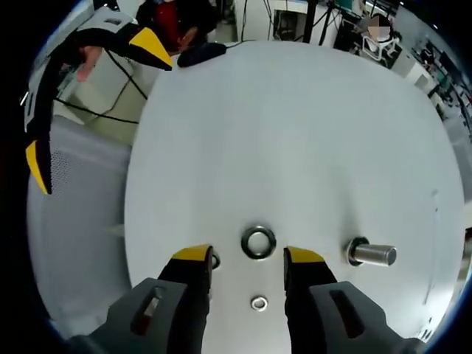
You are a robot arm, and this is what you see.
need width of the large washer located at [259, 243] Answer: about 3.5 centimetres
